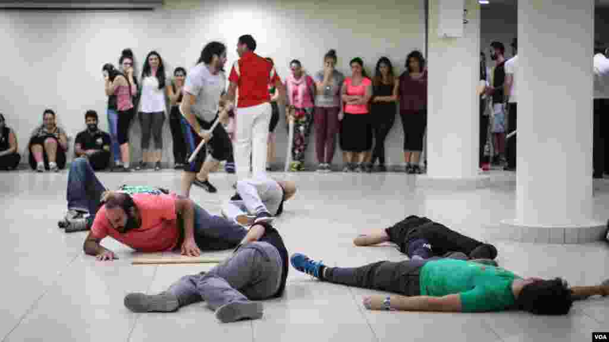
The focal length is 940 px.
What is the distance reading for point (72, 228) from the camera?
8.59m

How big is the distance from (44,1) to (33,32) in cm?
68

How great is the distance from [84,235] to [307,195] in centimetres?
431

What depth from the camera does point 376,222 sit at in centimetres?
920

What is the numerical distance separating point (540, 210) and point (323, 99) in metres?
10.2

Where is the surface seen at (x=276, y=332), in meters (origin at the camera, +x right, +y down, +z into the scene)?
(-0.14, 0.81, 4.70)

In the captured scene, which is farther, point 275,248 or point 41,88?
point 41,88

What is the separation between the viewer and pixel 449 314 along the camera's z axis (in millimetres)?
5059

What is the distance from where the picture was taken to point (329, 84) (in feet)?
58.4

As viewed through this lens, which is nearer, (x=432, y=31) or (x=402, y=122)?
(x=432, y=31)

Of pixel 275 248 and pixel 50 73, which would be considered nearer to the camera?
pixel 275 248

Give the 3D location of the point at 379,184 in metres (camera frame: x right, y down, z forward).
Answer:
(1.12, 0.20, 14.04)

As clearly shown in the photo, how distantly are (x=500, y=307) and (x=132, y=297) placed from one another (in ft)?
6.53

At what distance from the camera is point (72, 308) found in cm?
532

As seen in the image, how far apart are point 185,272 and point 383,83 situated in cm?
1185

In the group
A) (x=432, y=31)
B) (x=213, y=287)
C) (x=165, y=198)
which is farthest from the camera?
(x=432, y=31)

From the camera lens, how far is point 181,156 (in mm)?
18203

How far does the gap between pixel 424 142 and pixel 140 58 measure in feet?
19.0

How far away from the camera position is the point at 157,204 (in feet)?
22.3

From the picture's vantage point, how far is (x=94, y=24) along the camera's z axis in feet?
61.4

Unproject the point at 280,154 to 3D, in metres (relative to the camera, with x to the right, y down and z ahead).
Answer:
(-0.48, -0.33, 18.77)

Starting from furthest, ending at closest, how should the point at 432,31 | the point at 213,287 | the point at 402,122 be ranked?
the point at 402,122 > the point at 432,31 > the point at 213,287

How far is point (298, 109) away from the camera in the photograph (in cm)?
1789
